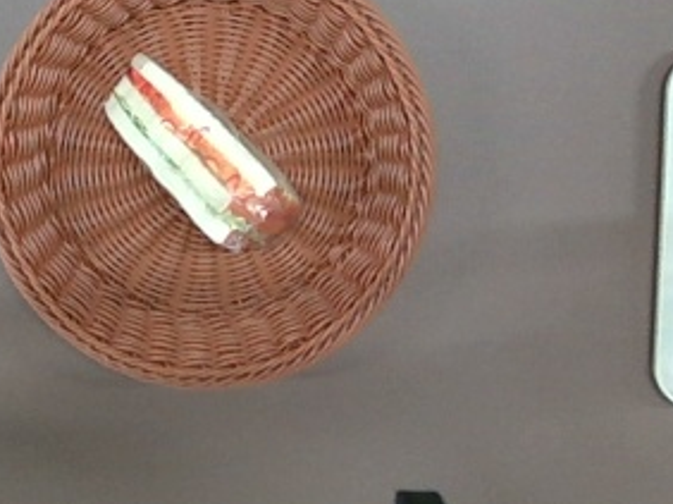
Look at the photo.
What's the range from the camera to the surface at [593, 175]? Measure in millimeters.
About 660 millimeters
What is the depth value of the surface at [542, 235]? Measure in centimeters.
About 66.4 centimeters
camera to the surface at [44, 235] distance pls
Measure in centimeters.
About 57.0 centimeters
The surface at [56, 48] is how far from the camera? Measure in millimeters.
About 543 millimeters
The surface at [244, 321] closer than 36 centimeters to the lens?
No
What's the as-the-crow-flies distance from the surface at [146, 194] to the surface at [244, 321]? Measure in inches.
About 4.2 inches
